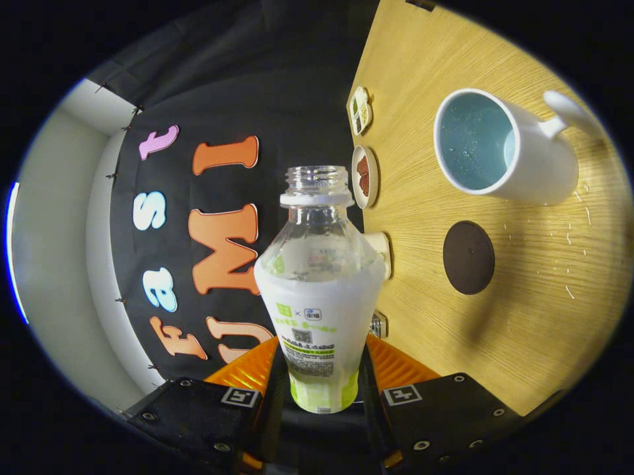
nearest to cam (the spot at x=347, y=194|the coaster at x=468, y=257) = the spot at x=347, y=194
distant one of the bottle at x=320, y=290, the small tray at x=360, y=109 = the small tray
range the bottle at x=320, y=290 to the coaster at x=468, y=257 = 239 mm
d(the spot at x=440, y=364, the small tray at x=360, y=109) = 789 mm
closer: the spot at x=196, y=138 or the spot at x=267, y=284 = the spot at x=267, y=284
